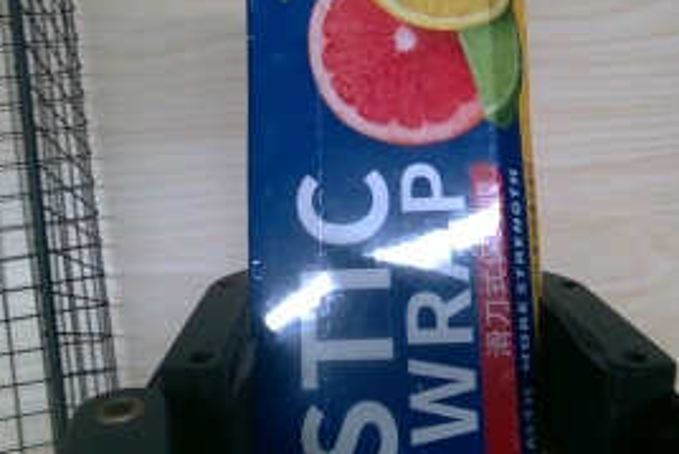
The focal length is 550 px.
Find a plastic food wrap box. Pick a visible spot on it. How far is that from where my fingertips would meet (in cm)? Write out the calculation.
Where the fingertips would meet: at (387, 308), depth: about 11.2 cm
Plastic food wrap box: at (388, 287), depth: about 7.9 cm
Forward = object depth - fingertip depth = 7.9 - 11.2 = -3.3 cm
Right of the fingertips: about -0.3 cm
Down from the fingertips: about -0.5 cm
Distance = sqrt(forward^2 + right^2 + down^2) = sqrt((-3.3)^2 + (-0.3)^2 + (-0.5)^2) = 3.4 cm
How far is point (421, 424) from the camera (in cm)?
7.6
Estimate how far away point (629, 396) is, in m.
0.067
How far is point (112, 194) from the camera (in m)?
0.233
